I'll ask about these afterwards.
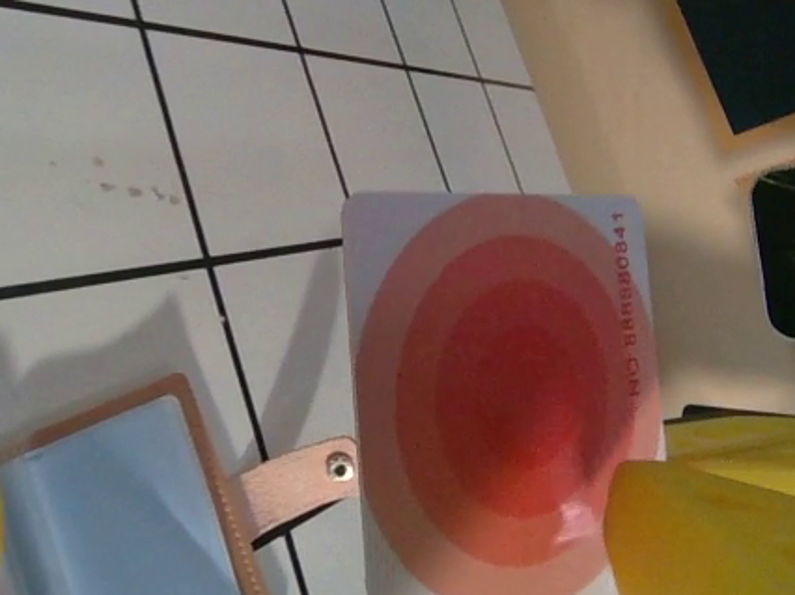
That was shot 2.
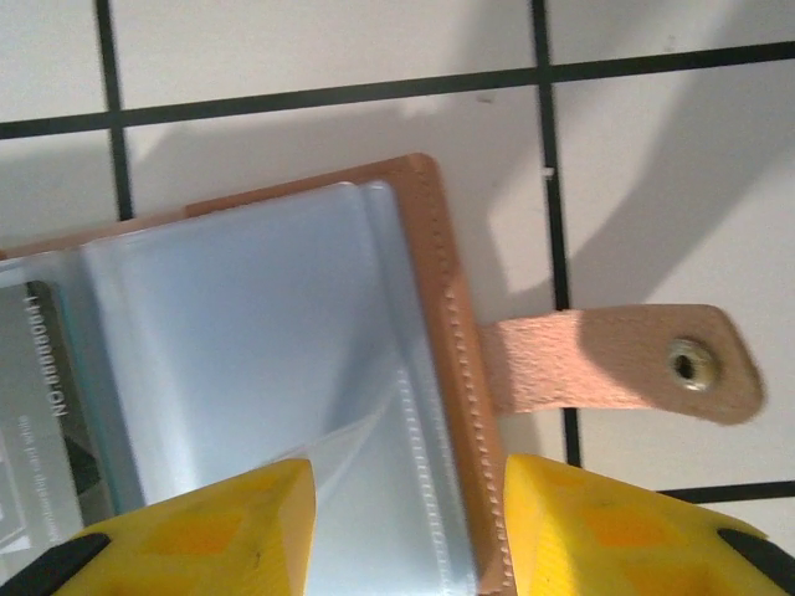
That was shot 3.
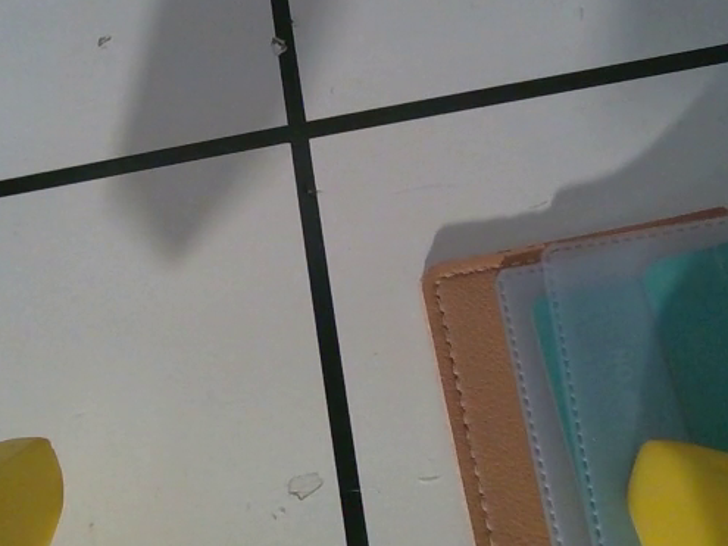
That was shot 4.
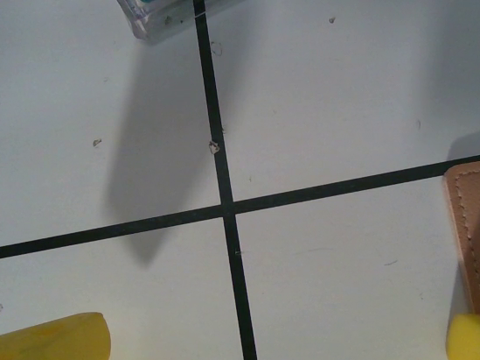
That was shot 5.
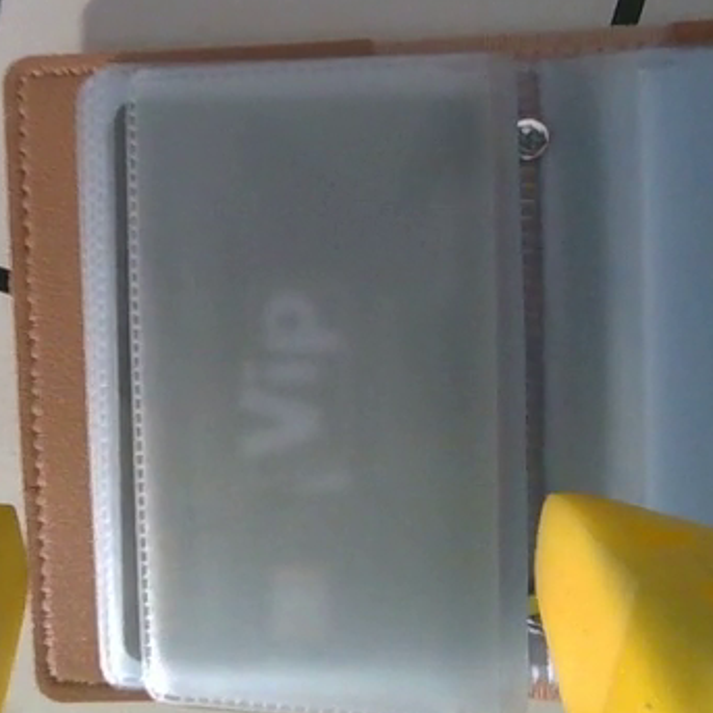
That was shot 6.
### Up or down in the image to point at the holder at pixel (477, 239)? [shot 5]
Up.

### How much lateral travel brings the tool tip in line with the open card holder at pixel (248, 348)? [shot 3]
Left by 3.5cm.

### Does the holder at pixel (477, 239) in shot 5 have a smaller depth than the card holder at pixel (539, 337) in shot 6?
Yes.

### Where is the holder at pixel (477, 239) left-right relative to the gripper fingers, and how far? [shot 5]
Right by 5.6cm.

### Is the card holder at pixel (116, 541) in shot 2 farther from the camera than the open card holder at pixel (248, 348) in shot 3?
Yes.

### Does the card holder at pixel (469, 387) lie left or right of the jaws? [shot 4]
Right.

